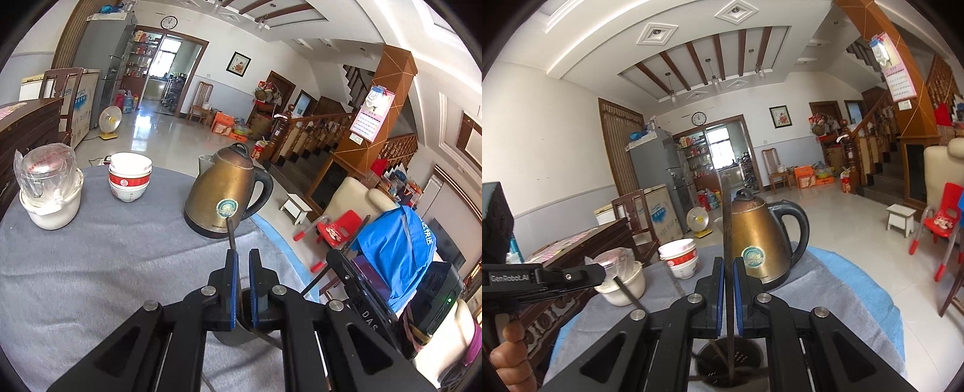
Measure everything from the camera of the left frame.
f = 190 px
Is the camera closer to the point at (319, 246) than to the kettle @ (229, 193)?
Nope.

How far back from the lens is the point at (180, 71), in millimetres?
3374 mm.

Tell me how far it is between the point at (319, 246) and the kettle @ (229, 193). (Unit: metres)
1.697 m.

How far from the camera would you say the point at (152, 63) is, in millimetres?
2801 mm.

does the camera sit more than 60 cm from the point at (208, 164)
Nope.

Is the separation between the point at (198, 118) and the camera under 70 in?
Nope.

